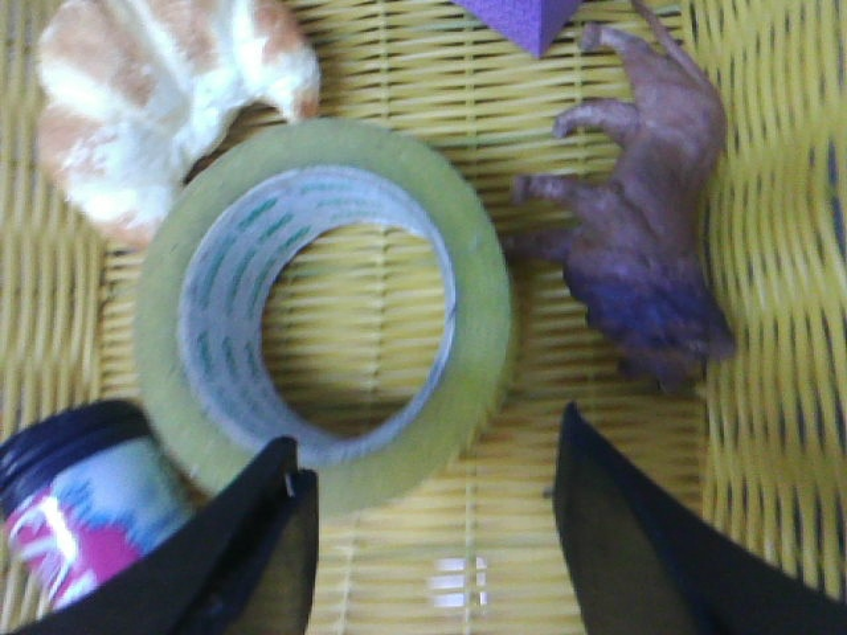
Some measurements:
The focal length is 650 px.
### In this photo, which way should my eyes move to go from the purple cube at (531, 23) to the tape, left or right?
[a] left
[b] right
a

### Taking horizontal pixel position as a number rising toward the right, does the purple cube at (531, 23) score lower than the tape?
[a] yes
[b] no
b

